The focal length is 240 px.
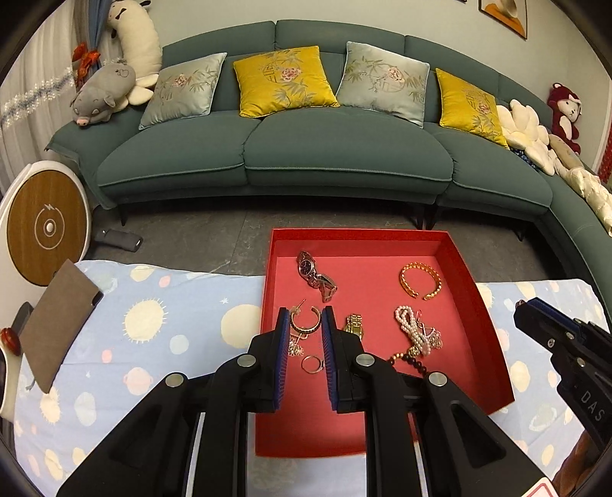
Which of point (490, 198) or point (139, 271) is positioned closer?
point (139, 271)

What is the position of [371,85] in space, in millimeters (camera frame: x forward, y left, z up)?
(804, -277, 743)

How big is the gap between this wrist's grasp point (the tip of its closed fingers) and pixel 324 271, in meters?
0.17

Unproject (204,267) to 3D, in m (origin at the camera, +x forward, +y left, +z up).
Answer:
(0.788, 0.364, -0.037)

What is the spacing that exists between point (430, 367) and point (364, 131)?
0.73m

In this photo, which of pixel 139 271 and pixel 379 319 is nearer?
pixel 379 319

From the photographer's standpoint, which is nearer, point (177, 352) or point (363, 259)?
point (177, 352)

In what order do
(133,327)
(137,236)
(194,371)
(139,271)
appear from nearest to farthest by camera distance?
(194,371)
(133,327)
(139,271)
(137,236)

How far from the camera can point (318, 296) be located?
0.27 meters

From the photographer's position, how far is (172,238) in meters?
0.88

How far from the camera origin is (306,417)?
18.1 centimetres

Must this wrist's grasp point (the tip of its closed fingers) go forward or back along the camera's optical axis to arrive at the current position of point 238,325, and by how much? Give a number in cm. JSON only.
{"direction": "forward", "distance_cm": 11.2}

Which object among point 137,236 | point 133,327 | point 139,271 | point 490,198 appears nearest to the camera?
point 133,327

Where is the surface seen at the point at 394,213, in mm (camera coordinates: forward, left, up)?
(1006, -392, 193)

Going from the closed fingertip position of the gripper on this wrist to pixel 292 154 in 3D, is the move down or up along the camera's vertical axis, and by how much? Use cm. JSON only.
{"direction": "up", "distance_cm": 33.8}

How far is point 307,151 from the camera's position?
653 millimetres

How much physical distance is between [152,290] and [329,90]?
100.8 centimetres

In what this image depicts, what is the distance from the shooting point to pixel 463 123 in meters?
0.80

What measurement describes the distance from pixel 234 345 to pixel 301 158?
0.58m

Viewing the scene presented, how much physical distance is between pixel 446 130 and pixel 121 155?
137.2 centimetres

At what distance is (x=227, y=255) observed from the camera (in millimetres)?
828

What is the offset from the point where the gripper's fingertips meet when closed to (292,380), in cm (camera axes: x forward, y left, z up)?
(7.5, 1.4, -8.4)

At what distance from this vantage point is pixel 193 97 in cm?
78.1

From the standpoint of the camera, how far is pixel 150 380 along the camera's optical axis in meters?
0.19

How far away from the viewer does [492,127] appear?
763 millimetres

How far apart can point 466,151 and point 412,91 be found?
1.236ft

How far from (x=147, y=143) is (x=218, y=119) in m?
0.30
